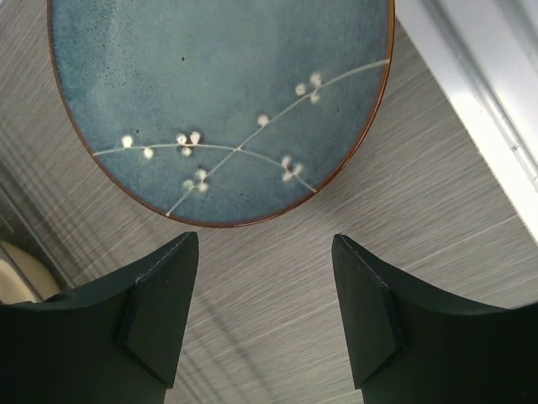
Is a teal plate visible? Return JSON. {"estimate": true}
